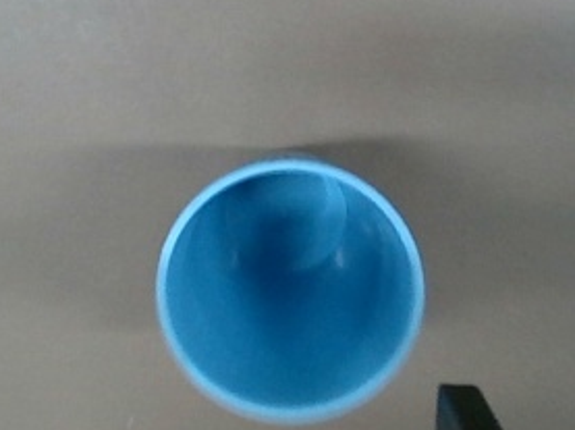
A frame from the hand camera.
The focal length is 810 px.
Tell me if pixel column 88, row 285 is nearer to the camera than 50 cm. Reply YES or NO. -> YES
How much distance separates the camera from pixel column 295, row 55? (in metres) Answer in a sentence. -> The range from the camera to pixel column 295, row 55 is 0.326 m.
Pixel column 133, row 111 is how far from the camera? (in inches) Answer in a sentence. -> Along the camera's viewing axis, pixel column 133, row 111 is 13.0 in out.
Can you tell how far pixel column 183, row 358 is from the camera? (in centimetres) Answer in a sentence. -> Relative to the camera, pixel column 183, row 358 sits at a depth of 24.2 cm.
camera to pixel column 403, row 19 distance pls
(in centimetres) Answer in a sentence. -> Seen from the camera, pixel column 403, row 19 lies at a depth of 32.3 cm.
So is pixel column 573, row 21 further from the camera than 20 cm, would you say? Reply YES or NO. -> YES
